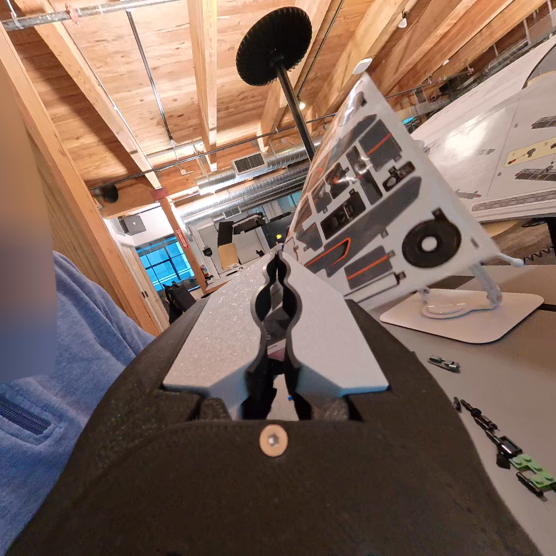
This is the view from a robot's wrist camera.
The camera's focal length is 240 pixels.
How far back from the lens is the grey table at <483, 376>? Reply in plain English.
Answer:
From where the picture was taken, the grey table at <483, 376> is about 30.0 cm away.
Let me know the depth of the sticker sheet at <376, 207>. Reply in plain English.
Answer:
The range from the camera to the sticker sheet at <376, 207> is 13.3 cm.
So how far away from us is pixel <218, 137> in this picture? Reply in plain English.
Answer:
Relative to the camera, pixel <218, 137> sits at a depth of 480.9 cm.
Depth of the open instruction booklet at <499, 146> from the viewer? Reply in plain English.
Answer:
In camera coordinates, the open instruction booklet at <499, 146> has a depth of 32.5 cm.
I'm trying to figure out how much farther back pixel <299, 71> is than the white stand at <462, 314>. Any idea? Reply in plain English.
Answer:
Depth-wise, pixel <299, 71> exceeds the white stand at <462, 314> by 310.1 cm.
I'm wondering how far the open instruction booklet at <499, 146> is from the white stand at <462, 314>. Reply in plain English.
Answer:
The estimated distance from the open instruction booklet at <499, 146> to the white stand at <462, 314> is 26.9 cm.
